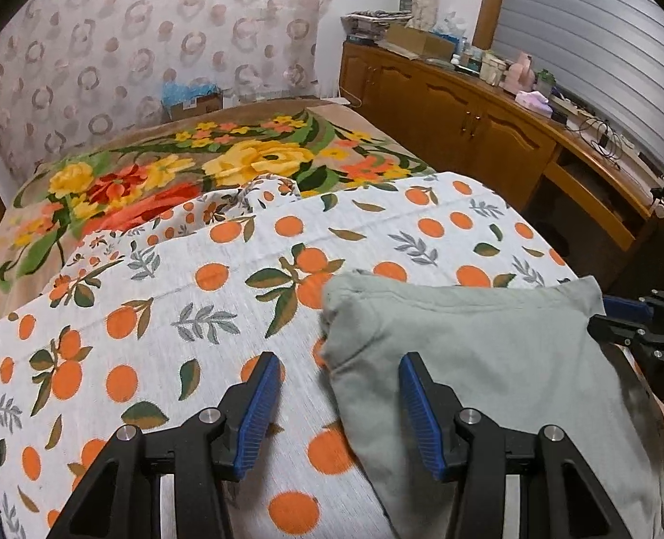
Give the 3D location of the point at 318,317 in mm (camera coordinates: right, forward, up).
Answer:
(-7, 157, -25)

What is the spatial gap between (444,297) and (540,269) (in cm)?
12.0

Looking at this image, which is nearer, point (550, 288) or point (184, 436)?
point (184, 436)

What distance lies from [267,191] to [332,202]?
34.6 cm

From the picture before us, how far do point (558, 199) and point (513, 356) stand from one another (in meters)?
1.284

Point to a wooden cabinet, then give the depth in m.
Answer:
(451, 109), 1.124 m

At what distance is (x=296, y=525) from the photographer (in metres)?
0.085

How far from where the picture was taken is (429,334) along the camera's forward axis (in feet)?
0.429

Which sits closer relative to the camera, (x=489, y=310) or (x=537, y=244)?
(x=489, y=310)

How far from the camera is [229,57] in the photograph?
129.7 cm

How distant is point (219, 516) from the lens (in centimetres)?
4.3

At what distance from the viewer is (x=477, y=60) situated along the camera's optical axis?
3.746 ft

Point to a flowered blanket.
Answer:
(164, 181)

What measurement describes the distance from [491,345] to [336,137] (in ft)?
3.018

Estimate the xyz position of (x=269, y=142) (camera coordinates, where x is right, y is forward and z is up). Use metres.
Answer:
(-0.194, 0.847, 0.393)

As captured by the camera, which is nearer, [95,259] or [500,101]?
[95,259]

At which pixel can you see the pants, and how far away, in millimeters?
(480, 373), 125 millimeters

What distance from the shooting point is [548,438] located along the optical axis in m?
0.056

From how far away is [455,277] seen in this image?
0.184 m

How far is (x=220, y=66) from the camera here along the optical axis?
4.325 ft
